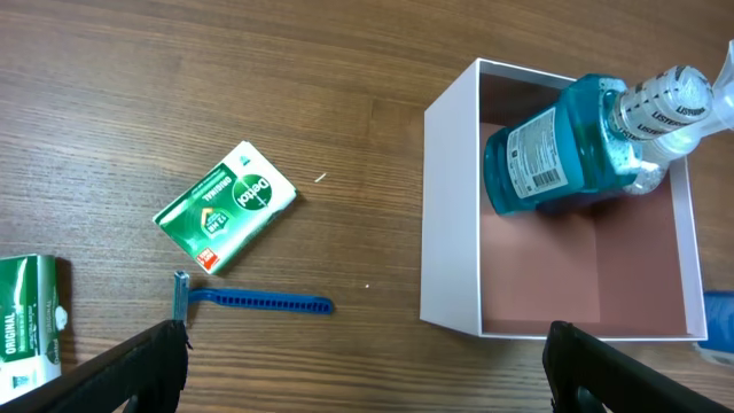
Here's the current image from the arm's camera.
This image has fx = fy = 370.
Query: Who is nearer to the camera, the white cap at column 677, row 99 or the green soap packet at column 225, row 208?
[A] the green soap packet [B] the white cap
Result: [B] the white cap
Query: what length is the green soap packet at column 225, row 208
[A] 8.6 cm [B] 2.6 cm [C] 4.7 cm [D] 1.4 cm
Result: [A] 8.6 cm
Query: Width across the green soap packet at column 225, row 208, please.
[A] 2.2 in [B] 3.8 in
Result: [A] 2.2 in
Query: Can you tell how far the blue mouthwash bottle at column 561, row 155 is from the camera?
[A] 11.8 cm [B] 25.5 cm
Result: [B] 25.5 cm
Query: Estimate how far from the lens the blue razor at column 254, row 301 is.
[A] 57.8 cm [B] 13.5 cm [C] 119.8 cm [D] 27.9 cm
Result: [D] 27.9 cm
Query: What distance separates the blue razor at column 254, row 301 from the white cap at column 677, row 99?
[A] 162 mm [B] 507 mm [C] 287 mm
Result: [C] 287 mm
